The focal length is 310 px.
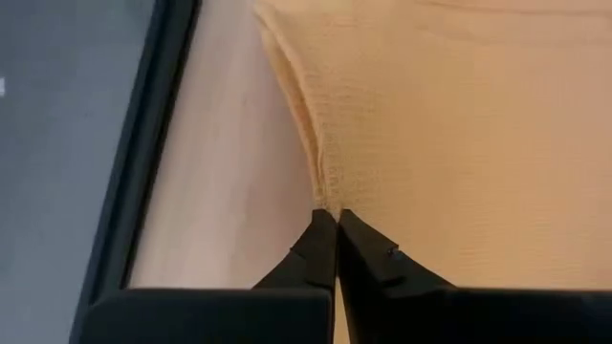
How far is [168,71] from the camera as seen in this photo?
0.195m

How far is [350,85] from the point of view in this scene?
0.184m

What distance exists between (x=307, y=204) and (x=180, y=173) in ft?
0.285

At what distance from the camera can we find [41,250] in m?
0.200

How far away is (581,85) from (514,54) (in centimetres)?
5.0

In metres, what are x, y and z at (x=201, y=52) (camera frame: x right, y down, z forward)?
(-0.070, -0.081, 0.202)

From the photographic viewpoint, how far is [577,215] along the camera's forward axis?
204 mm

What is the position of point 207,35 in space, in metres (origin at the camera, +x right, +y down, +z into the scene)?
(-0.067, -0.091, 0.201)

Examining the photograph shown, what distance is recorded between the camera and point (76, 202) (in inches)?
7.83

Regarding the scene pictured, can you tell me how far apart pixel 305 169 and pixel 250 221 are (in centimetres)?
5.1

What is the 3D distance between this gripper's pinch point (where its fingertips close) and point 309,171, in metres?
0.098

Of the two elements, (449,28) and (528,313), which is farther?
(449,28)

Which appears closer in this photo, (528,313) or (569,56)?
(528,313)

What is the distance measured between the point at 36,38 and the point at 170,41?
0.084m

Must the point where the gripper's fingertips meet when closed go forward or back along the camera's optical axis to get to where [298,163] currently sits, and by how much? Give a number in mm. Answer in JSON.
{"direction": "forward", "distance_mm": 96}

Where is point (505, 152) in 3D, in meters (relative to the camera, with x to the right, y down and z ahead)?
(0.128, -0.015, 0.200)

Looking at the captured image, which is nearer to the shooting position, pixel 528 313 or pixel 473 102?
pixel 528 313

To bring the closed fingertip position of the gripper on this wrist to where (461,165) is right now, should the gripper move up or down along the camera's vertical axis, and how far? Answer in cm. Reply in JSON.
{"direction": "up", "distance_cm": 2.5}

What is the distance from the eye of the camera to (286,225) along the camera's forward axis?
20.7 cm

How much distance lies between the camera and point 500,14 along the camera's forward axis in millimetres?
193

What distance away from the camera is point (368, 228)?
87 millimetres

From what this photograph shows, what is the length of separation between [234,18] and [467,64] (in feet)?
0.499

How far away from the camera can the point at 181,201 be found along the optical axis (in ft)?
0.675

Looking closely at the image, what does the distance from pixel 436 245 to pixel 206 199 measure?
0.153 metres

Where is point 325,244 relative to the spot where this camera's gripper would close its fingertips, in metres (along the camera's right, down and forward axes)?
(-0.006, -0.002, -0.033)
